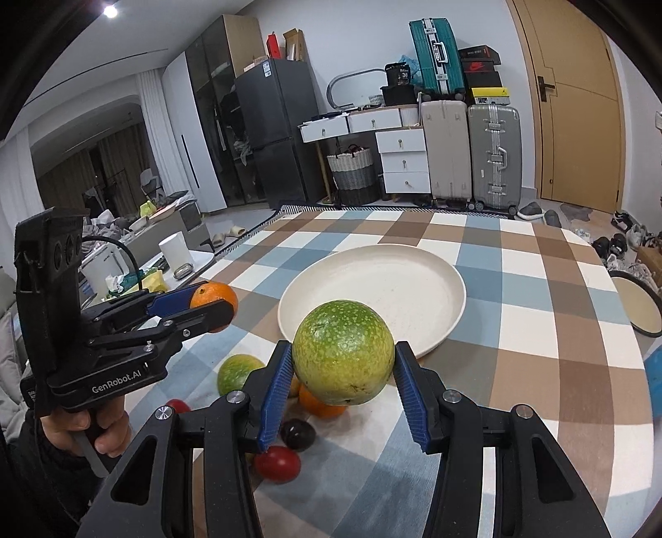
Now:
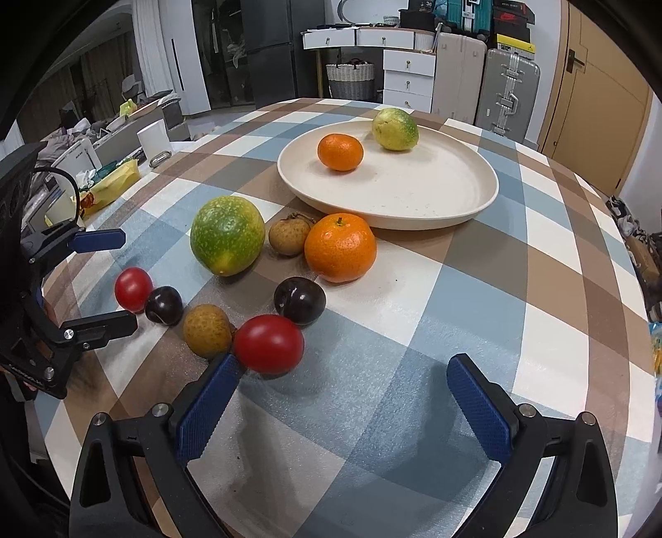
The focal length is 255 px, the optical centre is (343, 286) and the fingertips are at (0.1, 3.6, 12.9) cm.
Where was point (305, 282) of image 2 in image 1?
[300, 423]
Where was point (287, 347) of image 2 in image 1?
[288, 466]
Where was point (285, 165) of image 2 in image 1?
[284, 316]
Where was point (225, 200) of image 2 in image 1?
[238, 362]
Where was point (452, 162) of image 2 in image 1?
[430, 277]
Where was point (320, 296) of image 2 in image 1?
[311, 432]
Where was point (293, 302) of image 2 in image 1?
[291, 437]
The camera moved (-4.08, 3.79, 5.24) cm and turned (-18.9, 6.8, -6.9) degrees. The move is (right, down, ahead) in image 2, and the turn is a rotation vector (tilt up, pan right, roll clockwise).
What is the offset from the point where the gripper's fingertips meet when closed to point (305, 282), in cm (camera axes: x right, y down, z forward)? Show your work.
In image 1: (300, 423)
Lens distortion: too large to triangulate
Depth ≈ 12.5 cm
Right of the camera = (x - centre x) * depth / focal length = (305 - 343) * 12.5 / 255 = -1.9 cm
Down from the camera = (y - centre y) * depth / focal length = (282 - 286) * 12.5 / 255 = -0.2 cm
Offset = (right, down, depth) - fingertips = (-1.9, -0.2, 12.5) - (0.1, 3.6, 12.9) = (-2.0, -3.8, -0.4) cm
Between the fingers? no
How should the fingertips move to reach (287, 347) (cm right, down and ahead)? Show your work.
In image 1: (288, 466)
Lens distortion: too large to triangulate
Depth ≈ 10.4 cm
Right of the camera = (x - centre x) * depth / focal length = (287 - 343) * 10.4 / 255 = -2.3 cm
Down from the camera = (y - centre y) * depth / focal length = (347 - 286) * 10.4 / 255 = 2.5 cm
Offset = (right, down, depth) - fingertips = (-2.3, 2.5, 10.4) - (0.1, 3.6, 12.9) = (-2.4, -1.1, -2.5) cm
Between the fingers? maybe
